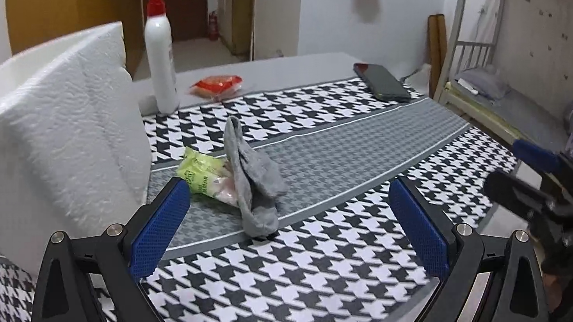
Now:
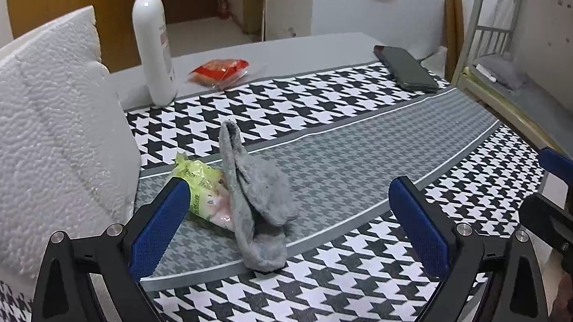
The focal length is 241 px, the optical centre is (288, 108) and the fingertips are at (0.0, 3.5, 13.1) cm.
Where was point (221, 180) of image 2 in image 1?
[225, 165]
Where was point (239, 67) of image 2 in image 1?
[234, 82]
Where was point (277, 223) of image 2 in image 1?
[271, 195]
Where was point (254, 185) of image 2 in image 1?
[252, 163]
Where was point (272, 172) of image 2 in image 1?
[265, 159]
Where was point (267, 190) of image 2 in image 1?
[262, 168]
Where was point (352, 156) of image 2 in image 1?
[331, 152]
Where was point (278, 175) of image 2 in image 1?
[270, 161]
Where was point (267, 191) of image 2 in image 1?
[262, 169]
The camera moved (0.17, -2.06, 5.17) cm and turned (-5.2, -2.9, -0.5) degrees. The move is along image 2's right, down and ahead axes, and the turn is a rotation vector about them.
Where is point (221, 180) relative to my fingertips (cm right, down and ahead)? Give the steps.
In image 1: (225, 165)
Lens distortion: small
Without the rotation = (225, 165) rotated by (5.2, 2.9, 0.5) degrees = (238, 141)
Disparity in y = 141 − 180 = -39 px
Pixels from centre = 141 − 108 = 33 px
Depth = (focal length × move down − pixels from centre × move ahead) / disparity = (241 × (-2.06) − 33 × 5.17) / (-39) = (-496.46 − 170.61) / (-39) = -667.07 / (-39) = 17.1 cm
Right of the camera ≈ -5.1 cm
Down from the camera ≈ 5.4 cm
From the fingertips = (right, down, depth) − fingertips = (-5.1, 5.4, 17.1) − (0.0, 3.5, 13.1) = (-5.1, 1.9, 4.0) cm
Between the fingers? no
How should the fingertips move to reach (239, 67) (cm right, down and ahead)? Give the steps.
In image 1: (234, 82)
Lens distortion: small
Without the rotation = (234, 82) rotated by (5.2, 2.9, 0.5) degrees = (246, 60)
Disparity in x = 246 − 239 = 7 px, too small to triangulate
Estimated depth ≈ 34.0 cm
Right of the camera ≈ -7.2 cm
Down from the camera ≈ -6.0 cm
From the fingertips = (right, down, depth) − fingertips = (-7.2, -6.0, 34.0) − (0.0, 3.5, 13.1) = (-7.2, -9.5, 20.9) cm
Between the fingers? no
